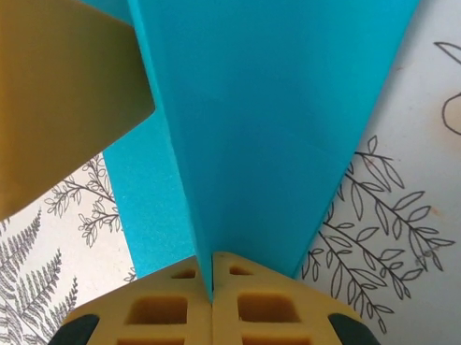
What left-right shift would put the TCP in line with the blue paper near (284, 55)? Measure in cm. 1.4 to the right
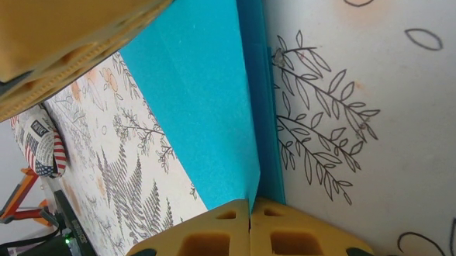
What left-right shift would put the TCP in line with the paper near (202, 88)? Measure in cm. 1.5 to the left
